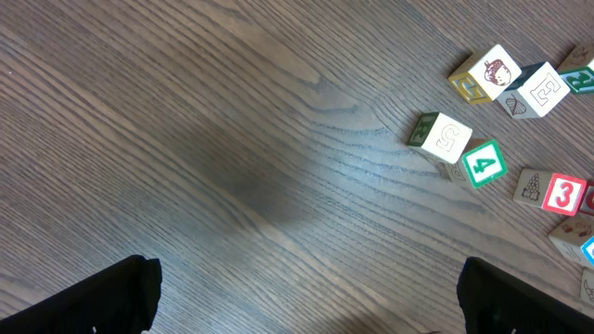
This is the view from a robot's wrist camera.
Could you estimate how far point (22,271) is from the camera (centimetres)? Approximately 24.9 centimeters.
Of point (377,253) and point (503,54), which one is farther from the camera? Point (377,253) is farther.
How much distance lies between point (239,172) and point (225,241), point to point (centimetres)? Estimated: 6.1 centimeters.
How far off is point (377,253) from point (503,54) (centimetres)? Approximately 18.5 centimeters.
